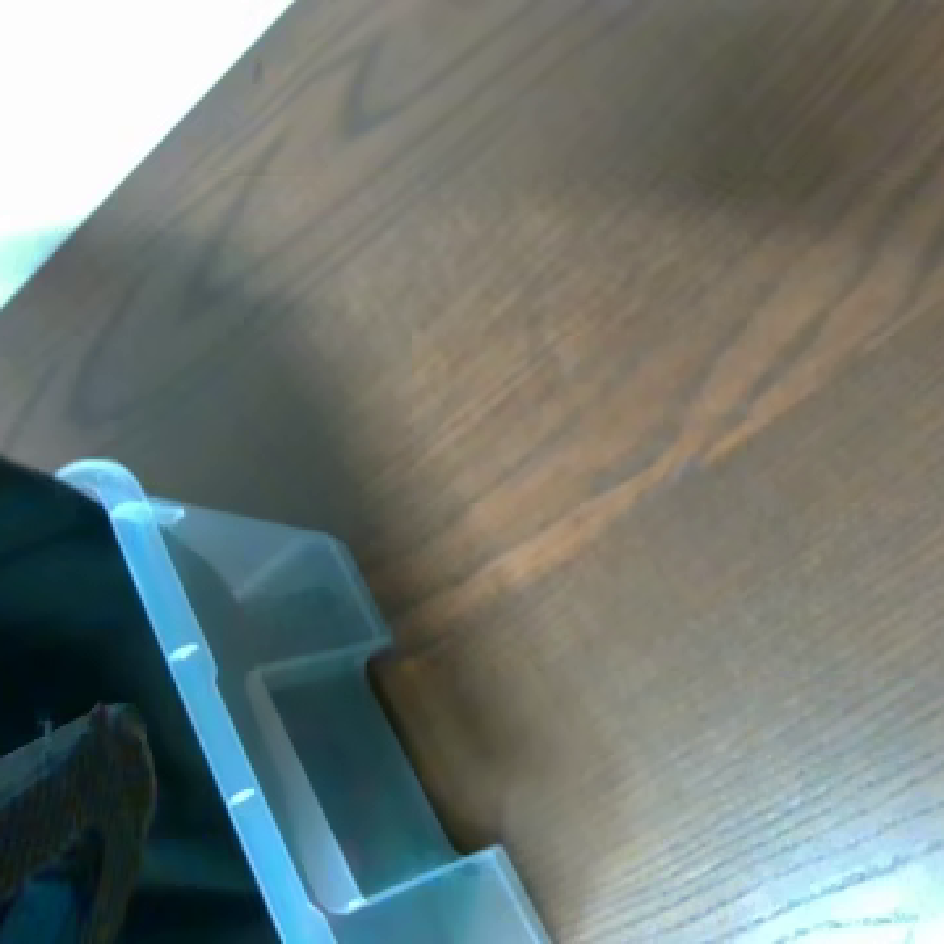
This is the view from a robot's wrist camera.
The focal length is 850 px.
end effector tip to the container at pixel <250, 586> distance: 0.27 m
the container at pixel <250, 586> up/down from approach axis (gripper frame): down: 0.11 m
